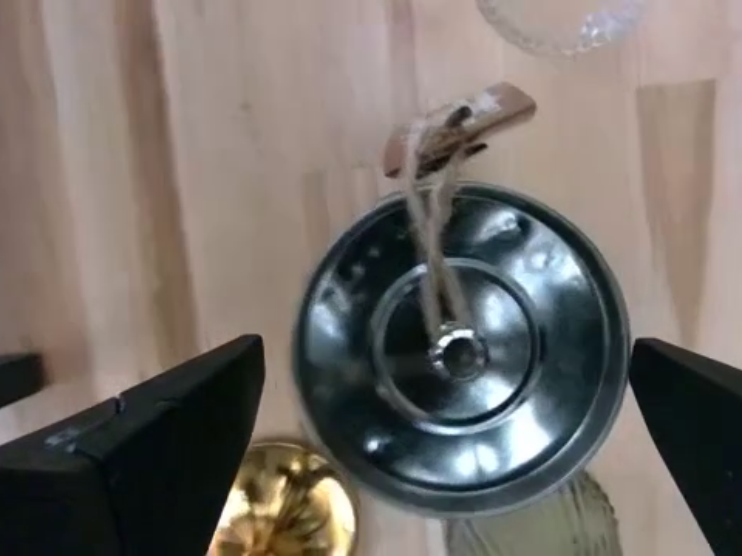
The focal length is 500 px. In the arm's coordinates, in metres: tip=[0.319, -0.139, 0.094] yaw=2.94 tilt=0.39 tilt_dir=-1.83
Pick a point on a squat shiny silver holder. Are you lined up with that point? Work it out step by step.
Squat shiny silver holder: pixel (462, 348)
Spot straight below the gripper: (450, 369)
Offset right in the image ≈ 0.002 m
Offset up in the image ≈ 0.005 m
Image right, in the arm's axes = (cos(yaw), sin(yaw)) = (cos(2.94), sin(2.94)) = (-0.980, 0.200)
Image up, in the arm's axes = (-sin(yaw), cos(yaw)) = (-0.200, -0.980)
Move = offset right * image right + offset up * image up = 0.002 * (-0.980, 0.200) + 0.005 * (-0.200, -0.980) = (-0.003, -0.004) m
New position = tip + move = (0.319, -0.139) + (-0.003, -0.004) = (0.316, -0.143) m
Distance to move = sqrt((-0.003)^2 + (-0.004)^2) = 0.005 m
Lined up (within 0.02 m)? 0.005 < 0.02, so yes
